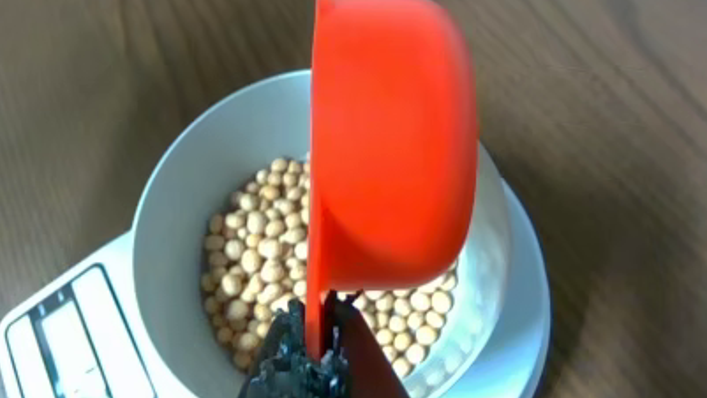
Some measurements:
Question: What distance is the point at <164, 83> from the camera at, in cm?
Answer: About 31.4 centimetres

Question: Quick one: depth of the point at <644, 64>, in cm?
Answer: About 28.8 centimetres

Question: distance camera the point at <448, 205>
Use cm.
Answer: About 9.3 centimetres

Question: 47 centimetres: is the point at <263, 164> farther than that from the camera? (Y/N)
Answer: N

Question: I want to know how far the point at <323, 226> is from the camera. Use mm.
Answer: About 91 millimetres

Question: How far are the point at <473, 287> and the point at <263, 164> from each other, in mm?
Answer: About 92 millimetres

